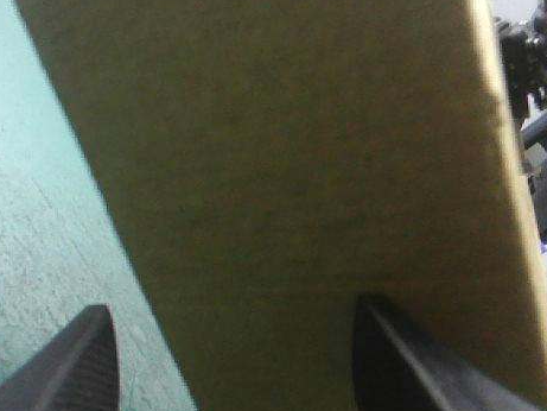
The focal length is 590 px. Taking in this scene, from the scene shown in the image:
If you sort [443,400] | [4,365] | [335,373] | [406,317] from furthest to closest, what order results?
1. [4,365]
2. [335,373]
3. [406,317]
4. [443,400]

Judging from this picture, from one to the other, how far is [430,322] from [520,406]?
40mm

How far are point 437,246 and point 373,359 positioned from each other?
2.4 cm

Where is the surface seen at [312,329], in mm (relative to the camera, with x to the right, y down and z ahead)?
(9, 27, 132)

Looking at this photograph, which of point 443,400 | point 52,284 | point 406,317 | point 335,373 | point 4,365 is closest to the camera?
point 443,400

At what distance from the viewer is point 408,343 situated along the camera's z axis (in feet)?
0.318

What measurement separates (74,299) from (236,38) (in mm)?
335

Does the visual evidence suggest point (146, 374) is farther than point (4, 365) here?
Yes

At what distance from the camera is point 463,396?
0.083 meters

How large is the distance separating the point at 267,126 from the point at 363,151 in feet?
0.063

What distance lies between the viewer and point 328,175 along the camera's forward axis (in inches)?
4.51

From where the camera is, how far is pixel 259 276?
0.131 m

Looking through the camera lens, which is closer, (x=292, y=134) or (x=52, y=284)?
(x=292, y=134)

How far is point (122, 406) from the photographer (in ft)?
1.221

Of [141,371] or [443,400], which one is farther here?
[141,371]

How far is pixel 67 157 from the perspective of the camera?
0.501m

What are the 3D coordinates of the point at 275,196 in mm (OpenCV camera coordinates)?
(0, -2, 121)

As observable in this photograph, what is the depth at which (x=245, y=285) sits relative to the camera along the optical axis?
13.3cm

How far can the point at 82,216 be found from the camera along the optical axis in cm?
46.4

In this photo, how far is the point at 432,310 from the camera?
0.390 feet

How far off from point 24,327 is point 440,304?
310 mm

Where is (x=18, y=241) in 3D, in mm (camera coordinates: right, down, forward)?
(-178, 25, 401)
